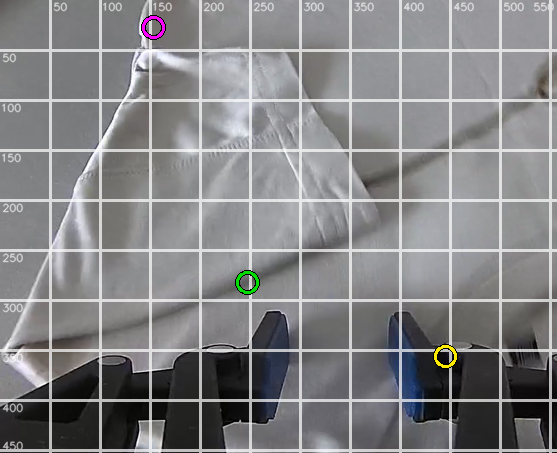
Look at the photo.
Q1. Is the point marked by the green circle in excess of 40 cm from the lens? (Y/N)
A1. N

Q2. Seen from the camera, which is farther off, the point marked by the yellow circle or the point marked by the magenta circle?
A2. the point marked by the magenta circle

